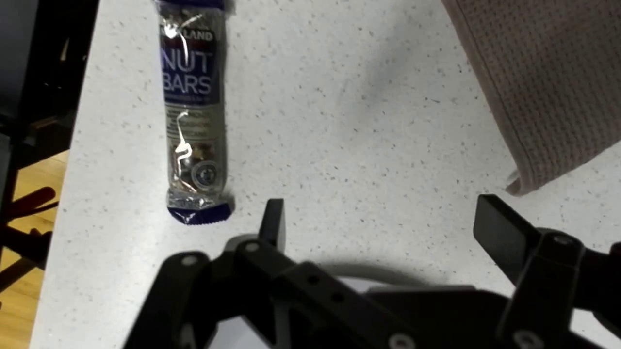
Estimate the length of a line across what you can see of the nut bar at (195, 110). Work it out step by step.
Actual size ≈ 3.6 cm
Opposite edges: (165, 112), (224, 110)
Size in pixels = √((224 − 165)² + (112 − 110)²) = 59 px
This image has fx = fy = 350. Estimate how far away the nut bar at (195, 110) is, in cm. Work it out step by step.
Depth = focal length × actual size ÷ size in pixels = 350 × 3.6 ÷ 59 = 21.4 cm
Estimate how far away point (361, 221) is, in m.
0.27
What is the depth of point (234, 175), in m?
0.26
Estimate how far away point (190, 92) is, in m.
0.22
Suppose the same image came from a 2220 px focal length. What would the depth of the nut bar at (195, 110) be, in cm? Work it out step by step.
Depth = focal length × actual size ÷ size in pixels = 2220 × 3.6 ÷ 59 = 135.5 cm
